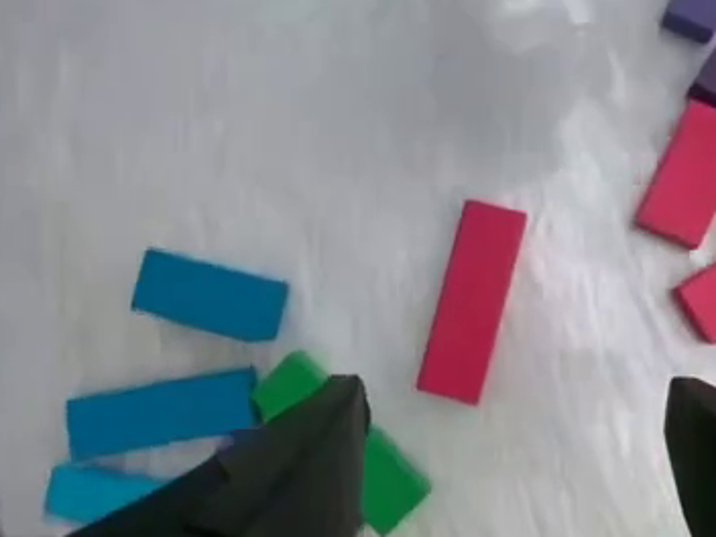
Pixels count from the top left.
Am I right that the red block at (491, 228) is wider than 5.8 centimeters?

no

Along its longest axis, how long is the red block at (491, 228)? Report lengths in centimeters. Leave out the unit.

8.6

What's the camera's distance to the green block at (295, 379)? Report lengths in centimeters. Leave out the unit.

30.1

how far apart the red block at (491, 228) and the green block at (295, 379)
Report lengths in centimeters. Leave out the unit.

11.2

